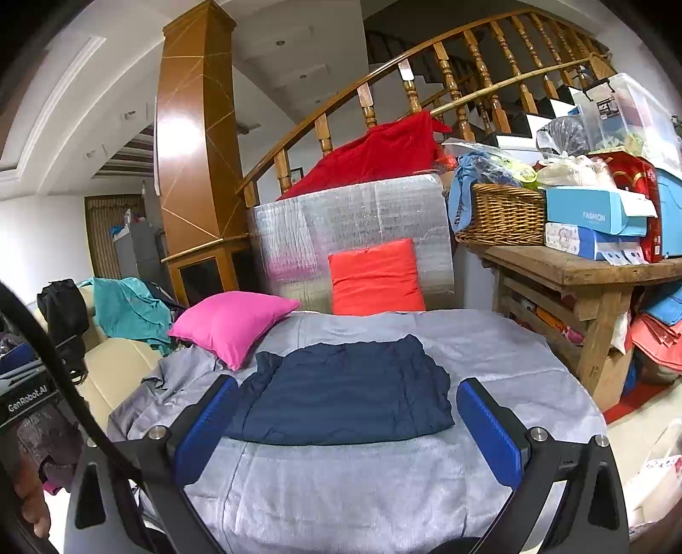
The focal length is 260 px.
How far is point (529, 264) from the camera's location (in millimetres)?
563

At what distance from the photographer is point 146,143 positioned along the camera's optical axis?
2.543 metres

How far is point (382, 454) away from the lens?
0.396 meters

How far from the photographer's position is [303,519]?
29.3 centimetres

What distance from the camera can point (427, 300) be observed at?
128.3 centimetres

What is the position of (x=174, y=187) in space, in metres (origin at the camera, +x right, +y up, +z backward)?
(-0.894, 0.589, -1.065)

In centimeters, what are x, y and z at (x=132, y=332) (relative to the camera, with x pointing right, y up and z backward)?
(-83.0, -12.7, -76.6)

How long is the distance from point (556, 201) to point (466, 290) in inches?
29.50

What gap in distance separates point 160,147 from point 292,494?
164.7cm

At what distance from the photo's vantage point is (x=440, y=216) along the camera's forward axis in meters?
1.125

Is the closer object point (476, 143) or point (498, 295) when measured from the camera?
point (476, 143)

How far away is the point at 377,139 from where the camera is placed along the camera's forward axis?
1.097 m

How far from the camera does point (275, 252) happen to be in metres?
1.323

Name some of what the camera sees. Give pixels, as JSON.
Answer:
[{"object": "thick black cable", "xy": [64, 384]}]

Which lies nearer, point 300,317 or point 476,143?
point 476,143

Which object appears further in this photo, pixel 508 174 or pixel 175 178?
pixel 175 178

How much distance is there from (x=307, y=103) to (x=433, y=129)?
347.0 centimetres

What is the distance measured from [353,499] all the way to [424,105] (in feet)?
9.700
